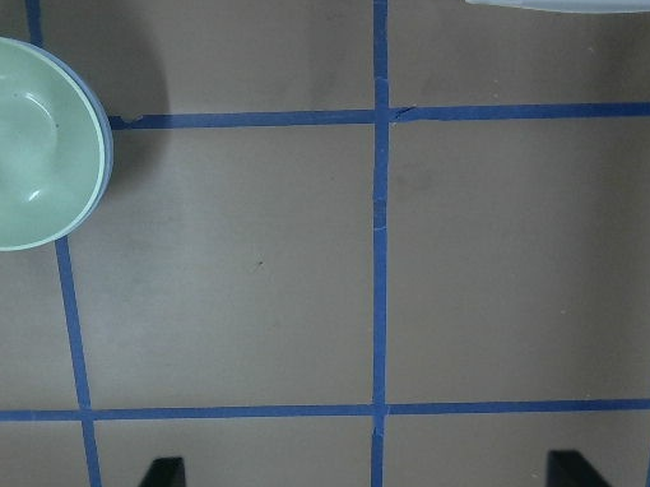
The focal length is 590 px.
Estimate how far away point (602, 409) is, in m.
0.495
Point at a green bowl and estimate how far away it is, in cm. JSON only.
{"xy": [12, 135], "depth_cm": 43.2}
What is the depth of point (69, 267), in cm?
46.7
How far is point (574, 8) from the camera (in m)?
0.356
